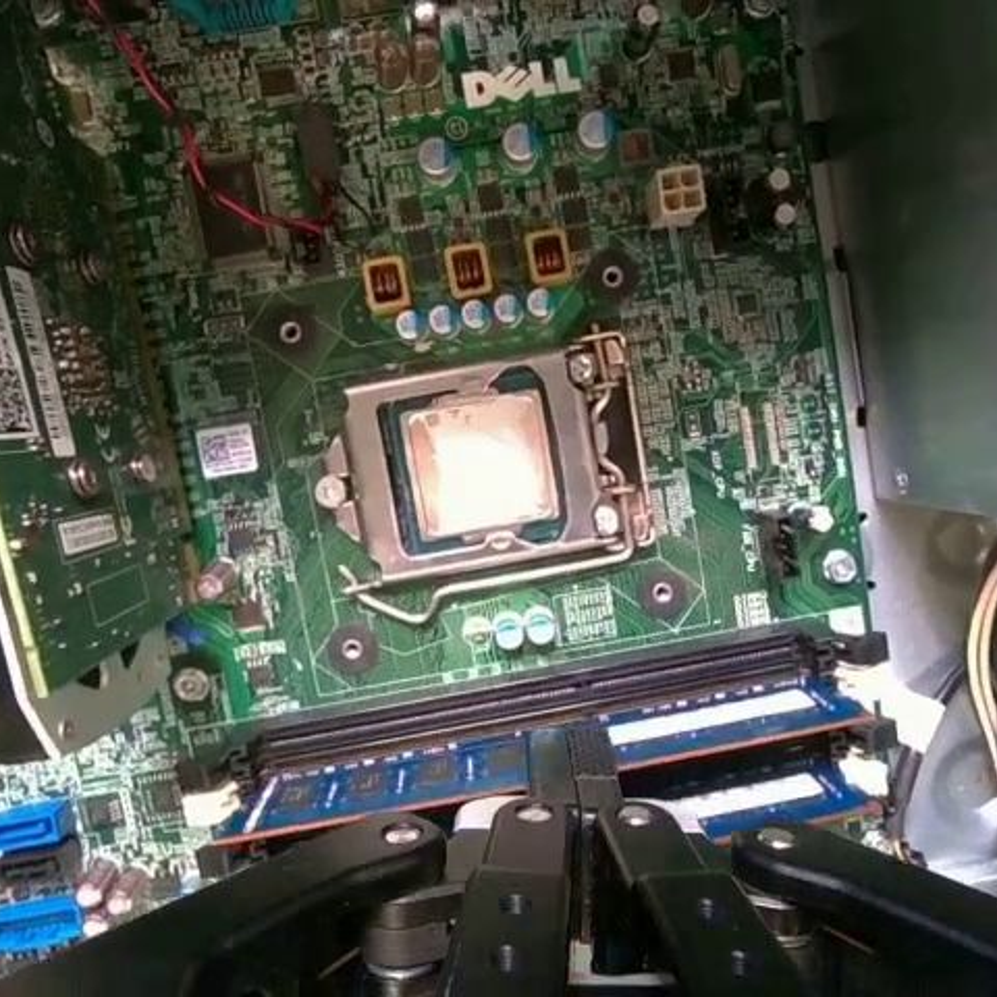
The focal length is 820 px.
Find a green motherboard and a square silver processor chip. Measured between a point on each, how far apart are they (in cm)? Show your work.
Green motherboard: at (543, 187), depth ≈ 18.7 cm
Square silver processor chip: at (478, 447), depth ≈ 18.7 cm
Gap across the image ≈ 6.1 cm
Depth gap = 18.7 - 18.7 = 0.0 cm
Straight-line distance = √(gap across the image² + depth gap²) = √(6.1² + 0.0²) = 6.1 cm
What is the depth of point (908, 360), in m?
0.18
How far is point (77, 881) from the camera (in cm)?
19.3
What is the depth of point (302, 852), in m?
0.10
